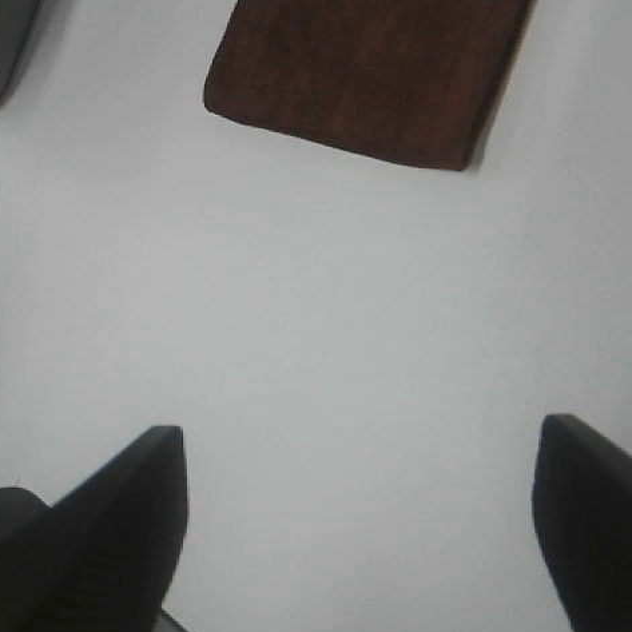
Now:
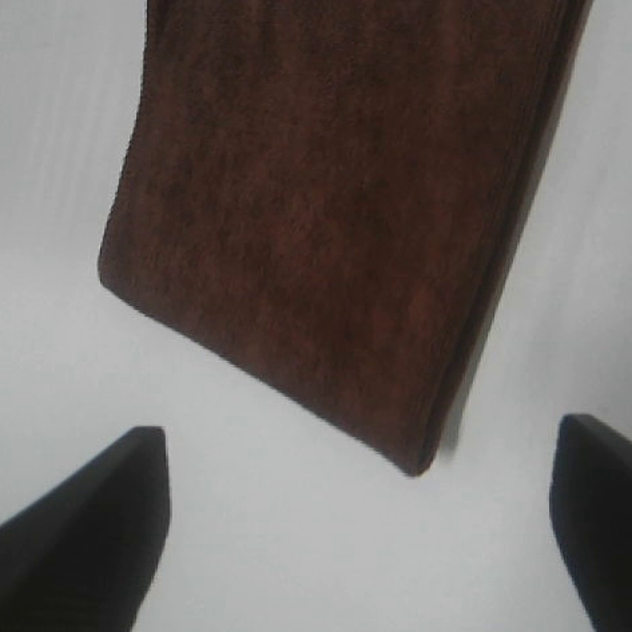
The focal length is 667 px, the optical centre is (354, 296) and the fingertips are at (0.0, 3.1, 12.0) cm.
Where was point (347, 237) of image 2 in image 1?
[411, 39]
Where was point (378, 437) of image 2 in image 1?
[433, 153]
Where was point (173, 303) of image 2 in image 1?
[268, 107]
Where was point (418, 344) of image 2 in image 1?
[461, 93]
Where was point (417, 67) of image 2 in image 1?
out of view
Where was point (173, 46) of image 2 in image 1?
out of view
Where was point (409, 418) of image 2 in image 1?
[456, 133]
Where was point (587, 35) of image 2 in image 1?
out of view
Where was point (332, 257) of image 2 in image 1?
[399, 54]
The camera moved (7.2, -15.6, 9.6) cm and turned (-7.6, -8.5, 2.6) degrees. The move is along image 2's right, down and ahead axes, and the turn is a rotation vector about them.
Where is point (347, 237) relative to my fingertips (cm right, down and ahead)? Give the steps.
Match in image 1: (411, 39)
Lens distortion: small
Corrected for the turn = (411, 39) rotated by (7.6, 8.5, -2.6) degrees = (505, -82)
Disparity in y = -82 - 237 = -319 px
Pixels from centre = -82 - 296 = -378 px
Depth = (focal length * move down - pixels from centre * move ahead) / disparity = (667 * (-15.6) - (-378) * 9.6) / (-319) = (-10405.2 - (-3628.8)) / (-319) = -6776.4 / (-319) = 21.2 cm
Right of the camera = (x - centre x) * depth / focal length = (347 - 354) * 21.2 / 667 = -0.2 cm
Down from the camera = (y - centre y) * depth / focal length = (237 - 296) * 21.2 / 667 = -1.9 cm
Offset = (right, down, depth) - fingertips = (-0.2, -1.9, 21.2) - (0.0, 3.1, 12.0) = (-0.2, -5.0, 9.2) cm
Between the fingers? no
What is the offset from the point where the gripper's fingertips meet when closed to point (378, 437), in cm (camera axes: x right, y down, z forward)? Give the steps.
Match in image 1: (433, 153)
Lens distortion: small
Corrected for the turn = (433, 153) rotated by (7.6, 8.5, -2.6) degrees = (532, 45)
Disparity in y = 45 - 437 = -392 px
Pixels from centre = 45 - 296 = -251 px
Depth = (focal length * move down - pixels from centre * move ahead) / disparity = (667 * (-15.6) - (-251) * 9.6) / (-392) = (-10405.2 - (-2409.6)) / (-392) = -7995.6 / (-392) = 20.4 cm
Right of the camera = (x - centre x) * depth / focal length = (378 - 354) * 20.4 / 667 = 0.7 cm
Down from the camera = (y - centre y) * depth / focal length = (437 - 296) * 20.4 / 667 = 4.3 cm
Offset = (right, down, depth) - fingertips = (0.7, 4.3, 20.4) - (0.0, 3.1, 12.0) = (0.7, 1.2, 8.4) cm
Between the fingers? no
